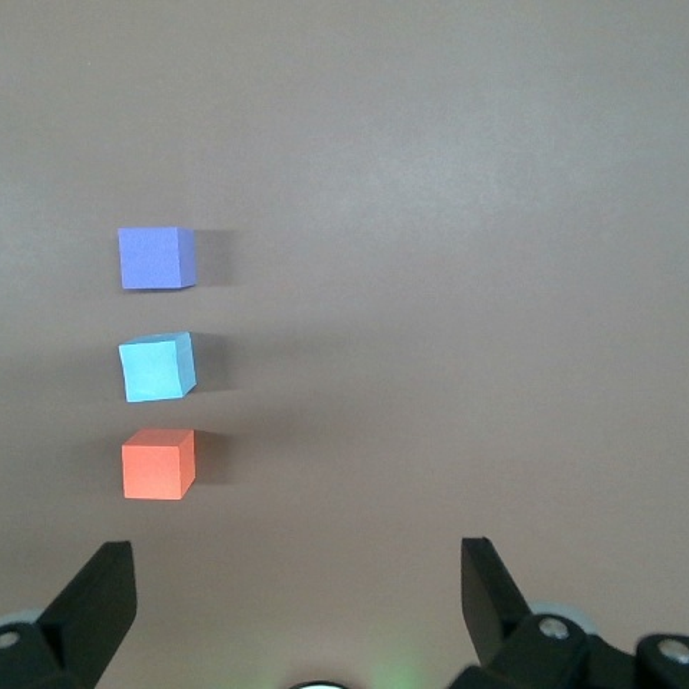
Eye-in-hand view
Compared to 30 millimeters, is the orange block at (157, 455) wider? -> Yes
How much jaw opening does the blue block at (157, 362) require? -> 73 millimeters
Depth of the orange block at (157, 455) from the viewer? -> 593 millimeters
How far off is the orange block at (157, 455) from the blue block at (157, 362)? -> 107 millimeters
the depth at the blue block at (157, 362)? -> 557 millimeters
